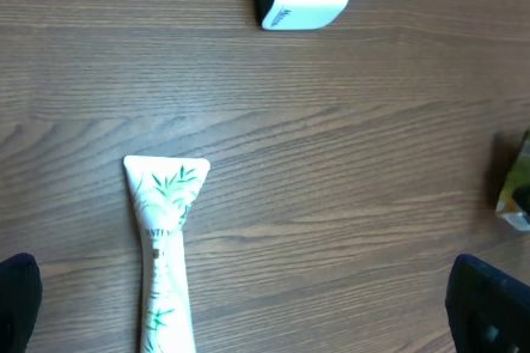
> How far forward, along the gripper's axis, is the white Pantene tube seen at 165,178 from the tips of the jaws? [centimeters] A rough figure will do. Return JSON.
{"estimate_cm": 24}
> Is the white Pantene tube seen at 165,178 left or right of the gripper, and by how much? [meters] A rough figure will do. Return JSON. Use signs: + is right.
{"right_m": -0.07}
